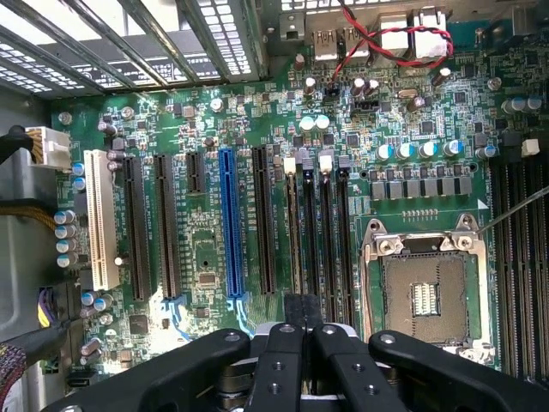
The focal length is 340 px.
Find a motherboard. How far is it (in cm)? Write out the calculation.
Pixel: (254, 192)
Edges: (58, 204), (490, 195)
Size in the image = √((490 - 58)² + (204 - 195)²) = 432 px
Actual size ≈ 27.7 cm
Depth = focal length × actual size / size in the image = 340 × 27.7 / 432 = 21.8 cm
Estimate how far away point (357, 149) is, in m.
0.210
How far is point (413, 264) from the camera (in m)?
0.208
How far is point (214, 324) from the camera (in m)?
0.219
